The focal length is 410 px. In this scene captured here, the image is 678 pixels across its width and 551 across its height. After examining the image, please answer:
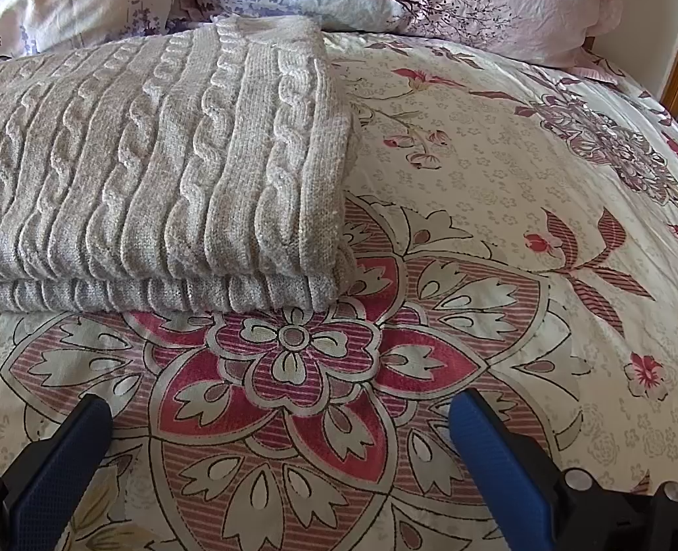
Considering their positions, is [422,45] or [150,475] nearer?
[150,475]

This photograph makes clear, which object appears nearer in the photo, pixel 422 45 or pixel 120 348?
pixel 120 348

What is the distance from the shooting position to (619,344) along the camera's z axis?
0.136 m

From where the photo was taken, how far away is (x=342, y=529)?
0.300 ft

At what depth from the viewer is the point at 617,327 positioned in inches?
5.54

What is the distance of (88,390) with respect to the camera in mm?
105

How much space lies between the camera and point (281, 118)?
0.406ft

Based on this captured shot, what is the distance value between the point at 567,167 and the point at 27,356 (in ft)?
0.939

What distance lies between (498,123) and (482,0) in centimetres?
14.8

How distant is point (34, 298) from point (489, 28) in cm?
39.2

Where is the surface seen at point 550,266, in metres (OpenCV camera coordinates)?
(0.091, -0.004, 0.158)

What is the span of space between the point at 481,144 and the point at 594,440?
0.165m

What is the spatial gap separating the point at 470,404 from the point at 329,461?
0.041 m

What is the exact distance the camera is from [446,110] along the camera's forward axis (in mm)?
235

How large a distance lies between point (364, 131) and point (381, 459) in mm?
167

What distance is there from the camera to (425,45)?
0.314 meters

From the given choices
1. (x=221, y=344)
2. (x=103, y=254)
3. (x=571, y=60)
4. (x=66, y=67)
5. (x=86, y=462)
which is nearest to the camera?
(x=86, y=462)

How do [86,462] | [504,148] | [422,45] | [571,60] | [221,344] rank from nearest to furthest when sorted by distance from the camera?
[86,462] → [221,344] → [504,148] → [422,45] → [571,60]

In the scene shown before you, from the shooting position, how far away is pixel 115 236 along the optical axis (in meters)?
0.102

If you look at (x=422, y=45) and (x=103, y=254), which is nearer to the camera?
(x=103, y=254)

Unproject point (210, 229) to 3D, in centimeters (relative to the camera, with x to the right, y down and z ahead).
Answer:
(-3.4, -1.2, 10.3)

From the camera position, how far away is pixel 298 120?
12.3 cm

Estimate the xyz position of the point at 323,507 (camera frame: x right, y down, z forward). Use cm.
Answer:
(-0.2, 6.1, 9.5)
